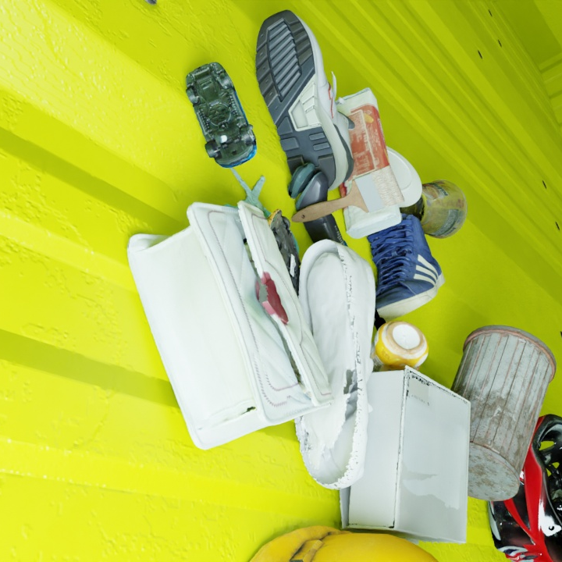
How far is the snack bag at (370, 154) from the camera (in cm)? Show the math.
Opposite edges: (351, 94), (378, 231)
True size parallel to the image plane ~ 19.9 cm
Apparent size = sqrt((378 - 351)**2 + (231 - 94)**2) = 140 px
Focal length ~ 720 px
Distance = focal length * true size / apparent size = 720 * 19.9 / 140 = 102.3 cm
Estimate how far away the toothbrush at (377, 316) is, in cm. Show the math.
Opposite edges: (344, 240), (379, 328)
True size parallel to the image plane ~ 11.9 cm
Apparent size = sqrt((379 - 344)**2 + (328 - 240)**2) = 95 px
Distance = focal length * true size / apparent size = 720 * 11.9 / 95 = 90.2 cm
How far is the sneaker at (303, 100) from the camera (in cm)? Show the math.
Opposite edges: (272, 14), (336, 187)
True size parallel to the image plane ~ 24.6 cm
Apparent size = sqrt((336 - 272)**2 + (187 - 14)**2) = 184 px
Distance = focal length * true size / apparent size = 720 * 24.6 / 184 = 96.3 cm
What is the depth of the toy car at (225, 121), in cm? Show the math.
Opposite edges: (203, 64), (238, 165)
True size parallel to the image plane ~ 11.5 cm
Apparent size = sqrt((238 - 203)**2 + (165 - 64)**2) = 107 px
Distance = focal length * true size / apparent size = 720 * 11.5 / 107 = 77.4 cm
